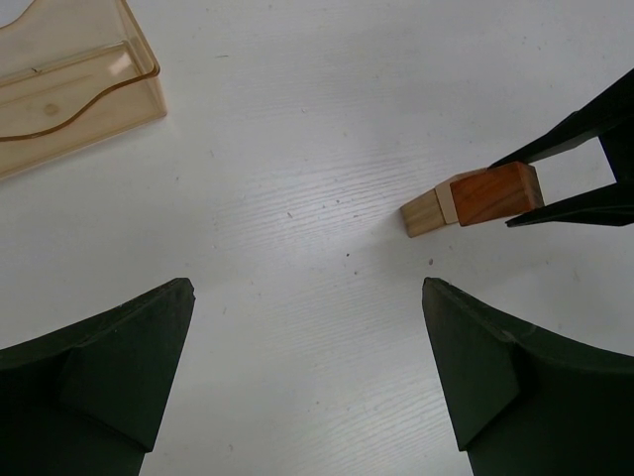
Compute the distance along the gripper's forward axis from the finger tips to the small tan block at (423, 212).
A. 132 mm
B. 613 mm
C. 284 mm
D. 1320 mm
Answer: A. 132 mm
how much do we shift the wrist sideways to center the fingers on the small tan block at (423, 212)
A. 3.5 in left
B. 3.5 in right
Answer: B. 3.5 in right
